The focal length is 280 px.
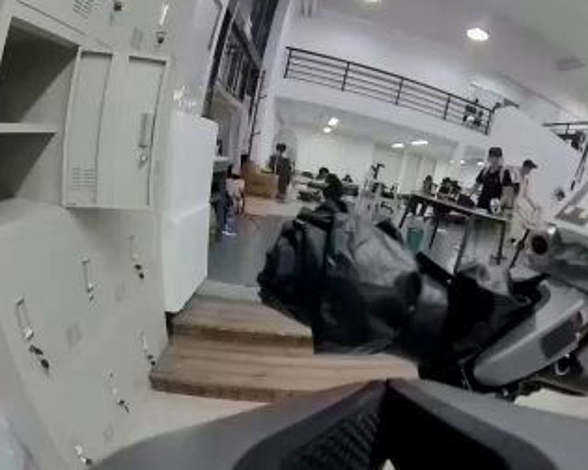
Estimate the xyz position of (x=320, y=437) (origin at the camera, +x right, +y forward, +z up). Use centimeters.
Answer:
(0.4, 6.6, -5.5)

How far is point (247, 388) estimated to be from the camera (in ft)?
4.060

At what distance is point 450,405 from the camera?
0.229 ft

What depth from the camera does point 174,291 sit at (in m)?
1.454

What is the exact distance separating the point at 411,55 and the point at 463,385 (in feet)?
22.889

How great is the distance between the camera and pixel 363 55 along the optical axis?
5.395m

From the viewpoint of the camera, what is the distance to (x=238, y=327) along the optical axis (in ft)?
5.127

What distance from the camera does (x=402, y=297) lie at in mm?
144

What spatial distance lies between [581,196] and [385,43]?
268.53 inches

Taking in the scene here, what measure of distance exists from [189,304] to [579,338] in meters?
1.842

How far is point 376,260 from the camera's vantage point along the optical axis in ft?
0.483

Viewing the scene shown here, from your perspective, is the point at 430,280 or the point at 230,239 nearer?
the point at 430,280

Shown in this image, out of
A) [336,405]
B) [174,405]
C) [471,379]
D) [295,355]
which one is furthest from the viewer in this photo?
[295,355]

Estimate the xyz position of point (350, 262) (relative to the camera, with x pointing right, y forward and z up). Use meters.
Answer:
(0.029, 0.145, -0.014)

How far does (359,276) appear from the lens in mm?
143

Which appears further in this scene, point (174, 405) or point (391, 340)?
point (174, 405)

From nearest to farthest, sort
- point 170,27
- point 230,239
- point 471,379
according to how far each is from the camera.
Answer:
point 471,379 < point 170,27 < point 230,239

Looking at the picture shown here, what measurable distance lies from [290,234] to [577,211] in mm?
209

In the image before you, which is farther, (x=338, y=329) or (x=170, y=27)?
(x=170, y=27)

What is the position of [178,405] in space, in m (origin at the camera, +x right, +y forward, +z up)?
(-0.567, 1.192, -0.763)

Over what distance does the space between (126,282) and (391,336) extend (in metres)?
1.172

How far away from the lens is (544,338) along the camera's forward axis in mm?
121

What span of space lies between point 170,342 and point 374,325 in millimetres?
1614
